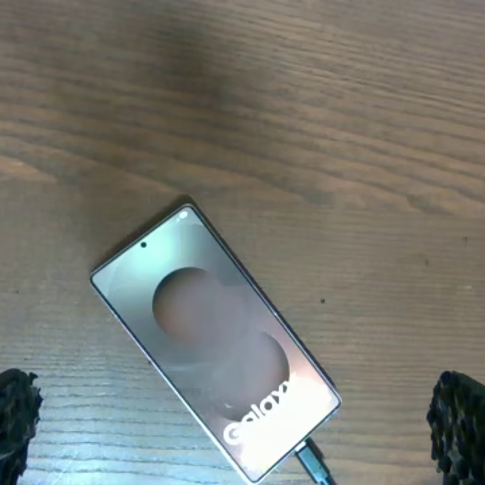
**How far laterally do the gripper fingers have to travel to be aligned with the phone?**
left by 0.6in

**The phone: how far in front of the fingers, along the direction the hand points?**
6.0in

